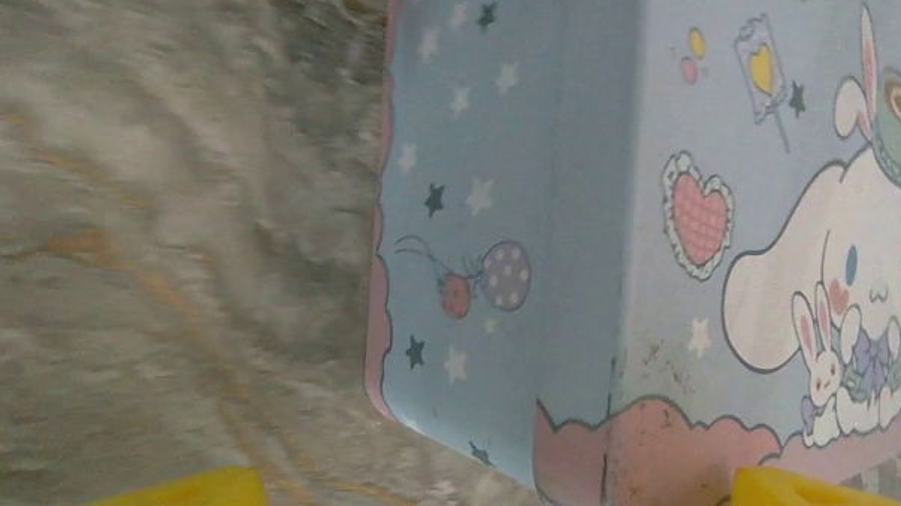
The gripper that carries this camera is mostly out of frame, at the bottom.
> What horizontal-and-vertical displacement aligns the gripper with the box at (665, 220)?
Right: 2cm / up: 4cm
